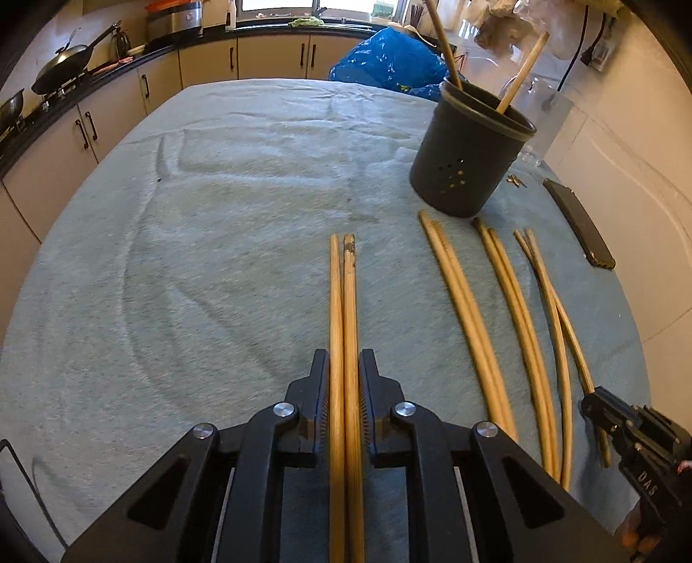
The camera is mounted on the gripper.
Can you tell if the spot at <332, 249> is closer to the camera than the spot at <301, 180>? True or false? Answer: True.
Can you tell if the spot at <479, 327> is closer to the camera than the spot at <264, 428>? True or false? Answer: False.
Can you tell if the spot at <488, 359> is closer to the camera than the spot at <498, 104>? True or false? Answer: True.
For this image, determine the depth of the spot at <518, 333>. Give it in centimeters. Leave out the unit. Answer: 15.4
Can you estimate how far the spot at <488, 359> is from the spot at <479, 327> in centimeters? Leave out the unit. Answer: 2.1
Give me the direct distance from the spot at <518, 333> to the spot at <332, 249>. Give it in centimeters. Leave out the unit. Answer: 14.0
